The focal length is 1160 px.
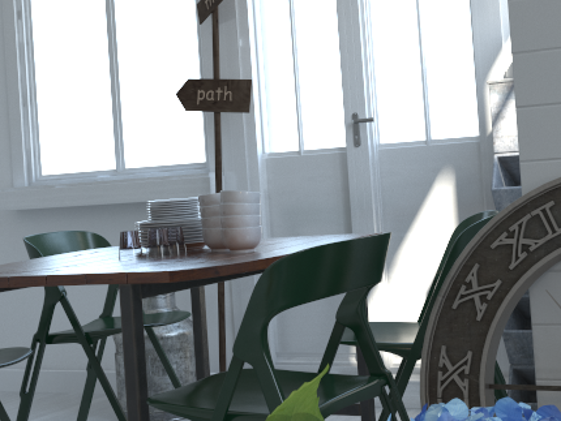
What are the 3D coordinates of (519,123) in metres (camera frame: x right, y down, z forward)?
(0.65, -0.24, 3.13)

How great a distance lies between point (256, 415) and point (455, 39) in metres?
3.22

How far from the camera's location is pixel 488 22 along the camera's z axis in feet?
18.2

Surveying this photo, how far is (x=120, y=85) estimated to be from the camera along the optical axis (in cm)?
668

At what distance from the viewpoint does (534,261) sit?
3050 millimetres

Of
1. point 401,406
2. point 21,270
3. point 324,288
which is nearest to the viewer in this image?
point 324,288

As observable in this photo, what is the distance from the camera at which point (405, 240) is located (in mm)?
5886

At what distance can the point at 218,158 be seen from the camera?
6067 millimetres

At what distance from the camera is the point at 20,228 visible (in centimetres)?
701

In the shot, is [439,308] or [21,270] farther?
[21,270]

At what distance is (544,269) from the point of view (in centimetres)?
306

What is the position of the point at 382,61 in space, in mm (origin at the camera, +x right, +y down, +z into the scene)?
(527, -765, 5904)

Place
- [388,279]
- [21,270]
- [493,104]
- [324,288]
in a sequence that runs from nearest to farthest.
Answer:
1. [324,288]
2. [21,270]
3. [493,104]
4. [388,279]

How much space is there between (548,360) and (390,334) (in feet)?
3.74

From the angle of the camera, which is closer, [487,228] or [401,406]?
[487,228]

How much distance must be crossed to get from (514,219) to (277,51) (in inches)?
129

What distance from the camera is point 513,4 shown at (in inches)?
123

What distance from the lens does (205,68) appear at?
632 cm

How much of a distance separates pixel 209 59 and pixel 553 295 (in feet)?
11.6

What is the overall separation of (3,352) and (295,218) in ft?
7.07

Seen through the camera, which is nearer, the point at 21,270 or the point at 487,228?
the point at 487,228

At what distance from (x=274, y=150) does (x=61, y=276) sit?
118 inches

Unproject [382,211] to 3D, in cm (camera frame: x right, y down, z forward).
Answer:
(53, 1, 593)
